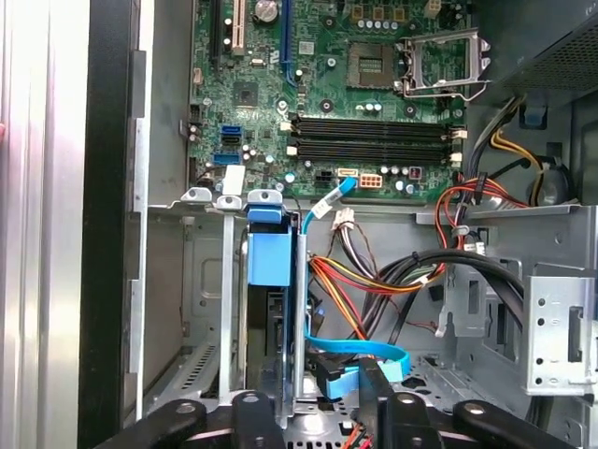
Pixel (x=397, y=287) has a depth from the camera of twenty-eight centimetres.
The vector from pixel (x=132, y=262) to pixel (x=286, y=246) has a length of seven centimetres.
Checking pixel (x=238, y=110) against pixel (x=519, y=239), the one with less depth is pixel (x=519, y=239).
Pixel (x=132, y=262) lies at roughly eighteen centimetres from the camera.
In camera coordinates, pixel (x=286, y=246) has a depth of nineteen centimetres.
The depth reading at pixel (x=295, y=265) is twenty centimetres.
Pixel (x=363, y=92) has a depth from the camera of thirty-three centimetres.
